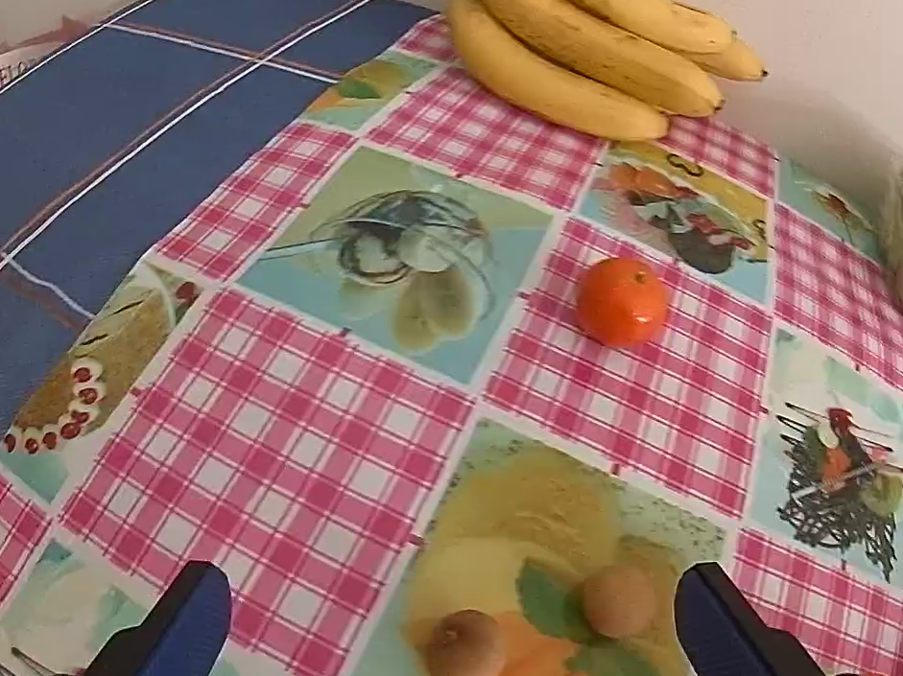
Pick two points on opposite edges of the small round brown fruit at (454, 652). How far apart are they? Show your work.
Real size ~ 2.5 cm
Edge pixels: (423, 658), (505, 644)
Size in pixels = sqrt((505 - 423)**2 + (658 - 644)**2) = 83 px
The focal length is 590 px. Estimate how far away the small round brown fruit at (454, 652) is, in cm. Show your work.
Distance = focal length * real size / size in pixels = 590 * 2.5 / 83 = 17.8 cm
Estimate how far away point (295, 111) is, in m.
0.32
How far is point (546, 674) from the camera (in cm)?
18.5
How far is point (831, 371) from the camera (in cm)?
27.0
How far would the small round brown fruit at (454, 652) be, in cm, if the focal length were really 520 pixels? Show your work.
Distance = focal length * real size / size in pixels = 520 * 2.5 / 83 = 15.7 cm
